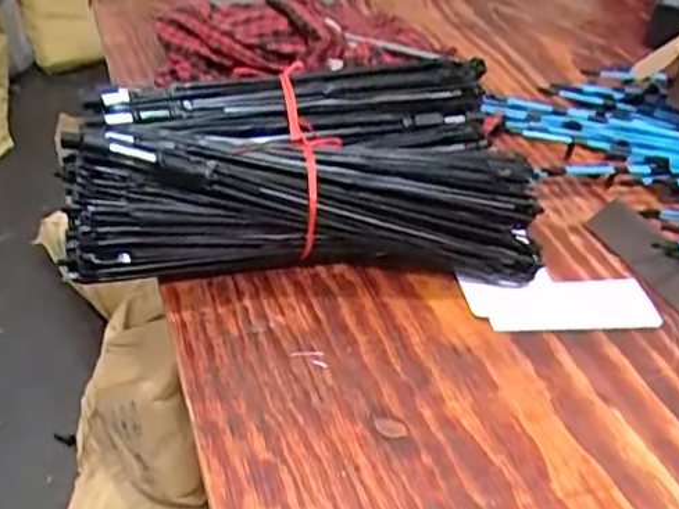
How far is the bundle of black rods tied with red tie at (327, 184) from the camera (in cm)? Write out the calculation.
Edge pixels: (58, 172), (536, 172)
Physical span ≈ 37.8 cm
Span in pixels = 536 − 58 = 478 px
Focal length ≈ 780 px
Depth = focal length × physical span ÷ span in pixels = 780 × 37.8 ÷ 478 = 61.7 cm
